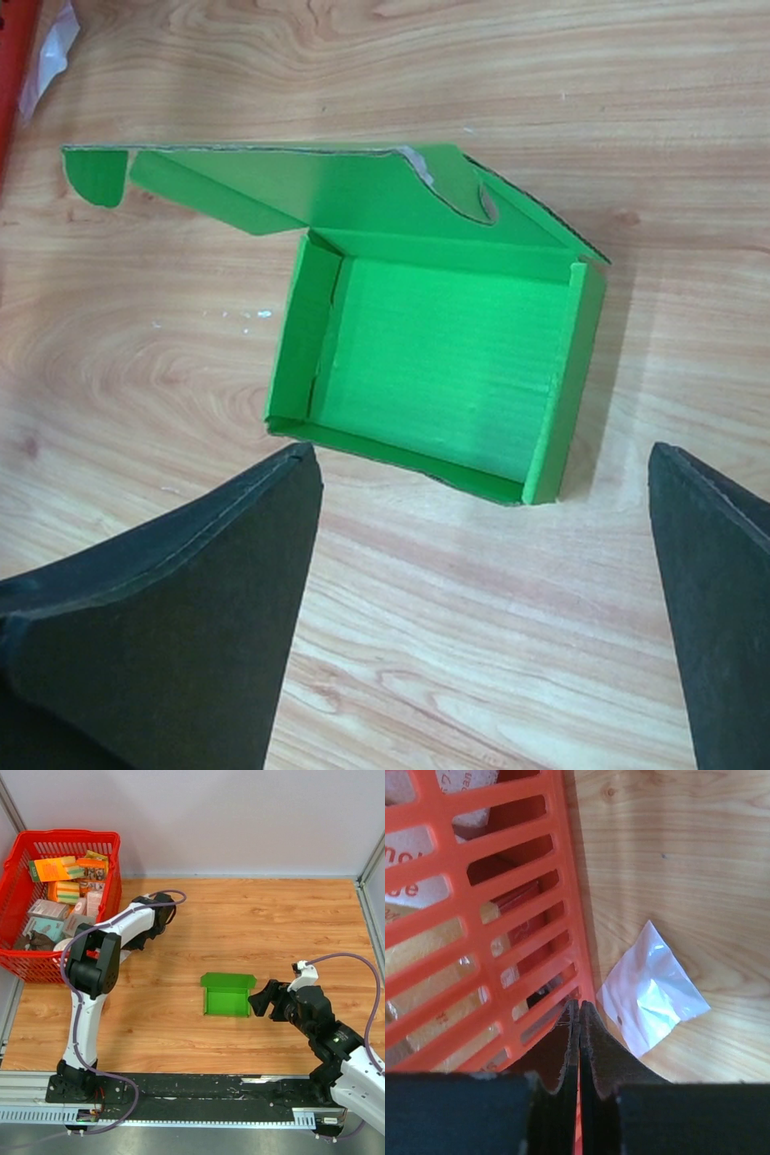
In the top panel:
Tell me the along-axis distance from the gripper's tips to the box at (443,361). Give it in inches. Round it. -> 4 inches.
